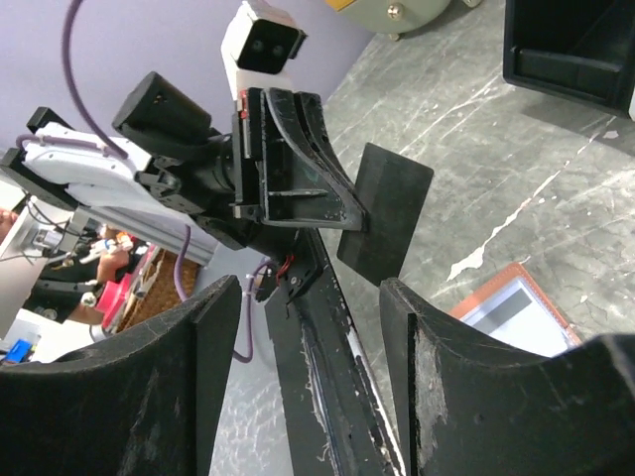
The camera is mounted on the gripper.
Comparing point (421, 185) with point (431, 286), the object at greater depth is point (431, 286).
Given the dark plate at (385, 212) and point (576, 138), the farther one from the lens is point (576, 138).
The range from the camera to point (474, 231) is 32 cm.
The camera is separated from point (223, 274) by 75 cm.
